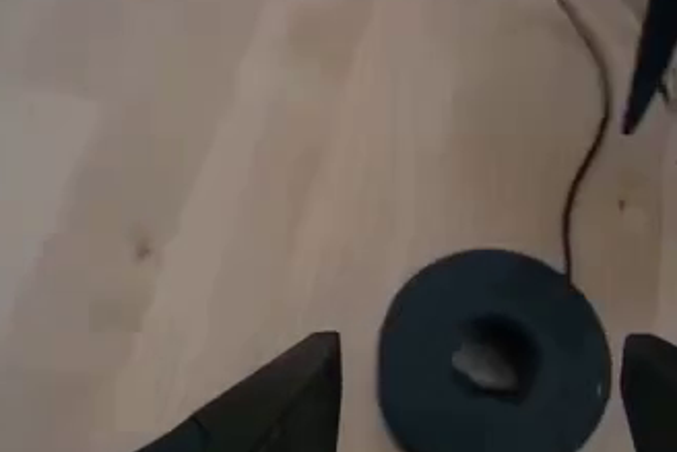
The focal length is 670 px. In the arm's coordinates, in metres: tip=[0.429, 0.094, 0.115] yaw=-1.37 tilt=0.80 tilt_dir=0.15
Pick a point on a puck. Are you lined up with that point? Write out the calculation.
Puck: pixel (496, 366)
Where the gripper would land if it went straight down: (446, 448)
Offset right in the image ≈ 0.015 m
Offset up in the image ≈ 0.025 m
Image right, in the arm's axes = (cos(yaw), sin(yaw)) = (cos(-1.37), sin(-1.37)) = (0.199, -0.980)
Image up, in the arm's axes = (-sin(yaw), cos(yaw)) = (0.980, 0.199)
Move = offset right × image right + offset up × image up = 0.015 × (0.199, -0.980) + 0.025 × (0.980, 0.199) = (0.027, -0.010) m
Target = tip + move = (0.429, 0.094) + (0.027, -0.010) = (0.456, 0.084) m
Distance to move = √(0.027² + (-0.010)²) = 0.029 m
Lined up (within 0.02 m)? 0.029 ≥ 0.02, so no
